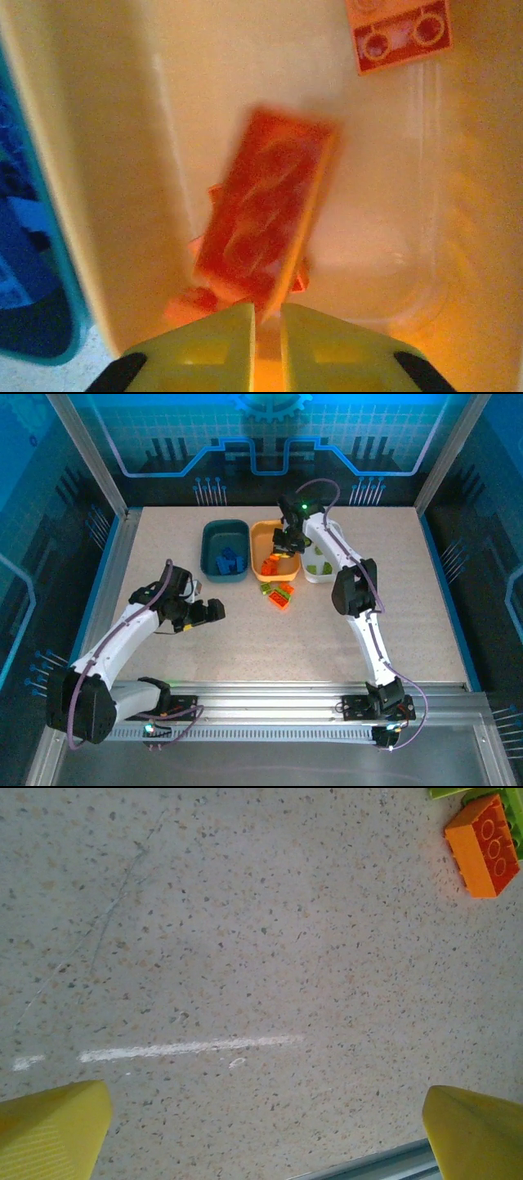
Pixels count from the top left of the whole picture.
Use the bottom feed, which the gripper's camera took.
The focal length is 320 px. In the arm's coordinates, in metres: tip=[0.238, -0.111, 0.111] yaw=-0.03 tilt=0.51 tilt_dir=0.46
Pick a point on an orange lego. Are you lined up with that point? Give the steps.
Orange lego: pixel (484, 848)
Going straight down, the gripper lands at: (188, 1006)
Gap right in the image ≈ 0.207 m
Gap up in the image ≈ 0.095 m
Image right, in the arm's axes = (cos(yaw), sin(yaw)) = (cos(-0.03), sin(-0.03)) = (1.000, -0.030)
Image up, in the arm's axes = (-sin(yaw), cos(yaw)) = (0.030, 1.000)
Move = gap right × image right + gap up × image up = 0.207 × (1.000, -0.030) + 0.095 × (0.030, 1.000) = (0.210, 0.089) m
New position = tip + move = (0.238, -0.111) + (0.210, 0.089) = (0.448, -0.022) m
Distance to move = √(0.210² + 0.089²) = 0.228 m
Lined up (within 0.02 m)? 0.228 ≥ 0.02, so no
